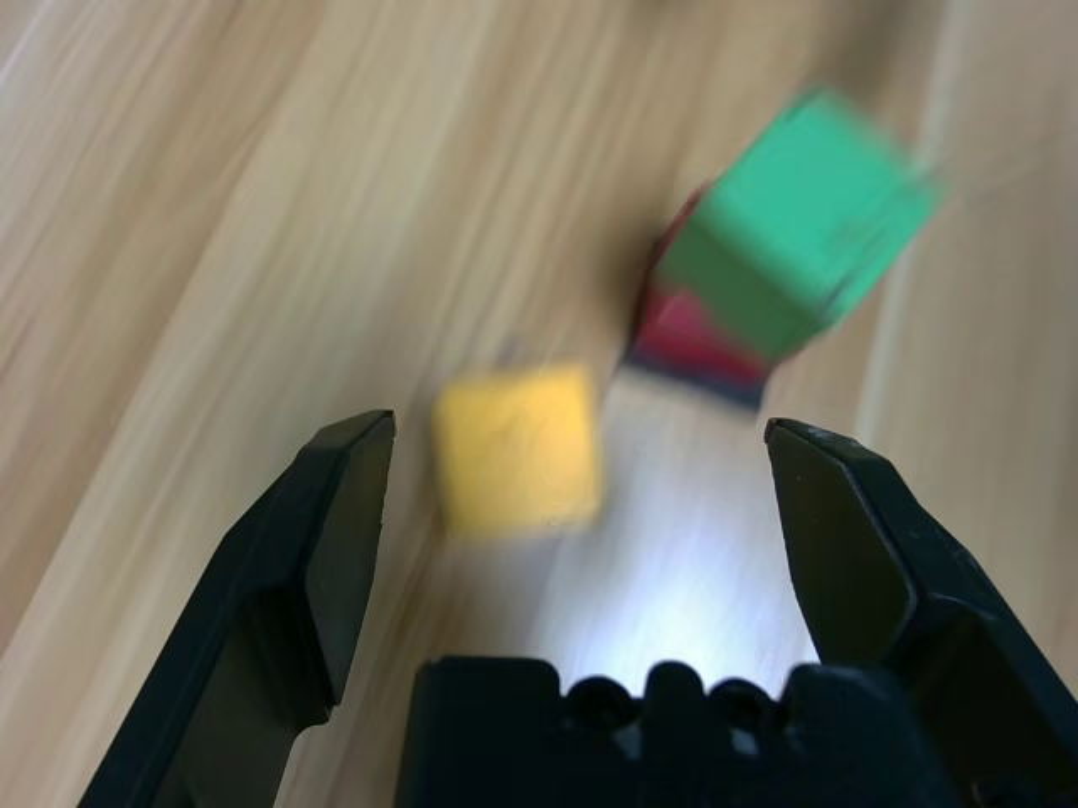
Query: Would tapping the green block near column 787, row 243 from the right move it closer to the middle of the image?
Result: yes
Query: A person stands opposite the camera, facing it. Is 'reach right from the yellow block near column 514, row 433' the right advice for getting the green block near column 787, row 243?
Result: no
